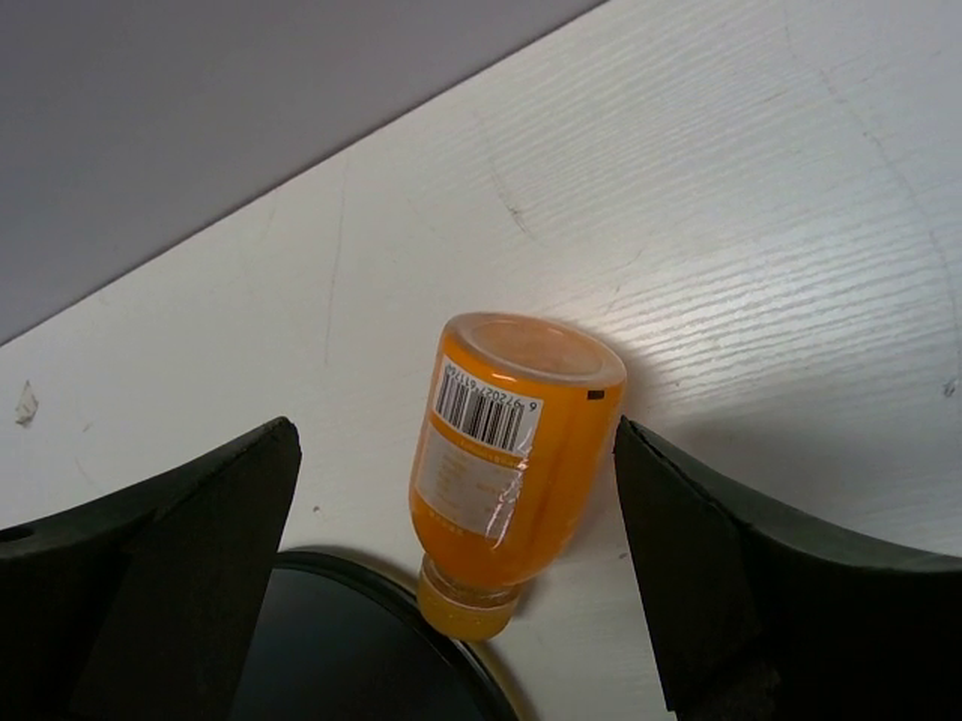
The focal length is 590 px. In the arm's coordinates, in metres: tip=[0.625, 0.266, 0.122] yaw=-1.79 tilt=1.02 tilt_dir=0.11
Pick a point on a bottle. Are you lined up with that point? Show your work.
Bottle: at (526, 394)
Where the gripper would land if lowered straight down: (503, 429)
Offset right in the image ≈ 0.008 m
Offset up in the image ≈ 0.011 m
Image right, in the arm's axes = (cos(yaw), sin(yaw)) = (cos(-1.79), sin(-1.79)) = (-0.217, -0.976)
Image up, in the arm's axes = (-sin(yaw), cos(yaw)) = (0.976, -0.217)
Move = offset right * image right + offset up * image up = 0.008 * (-0.217, -0.976) + 0.011 * (0.976, -0.217) = (0.009, -0.010) m
Goal = tip + move = (0.625, 0.266) + (0.009, -0.010) = (0.634, 0.256) m
Length of the move = sqrt(0.009^2 + (-0.010)^2) = 0.013 m
Lined up (within 0.02 m)? 0.013 < 0.02, so yes
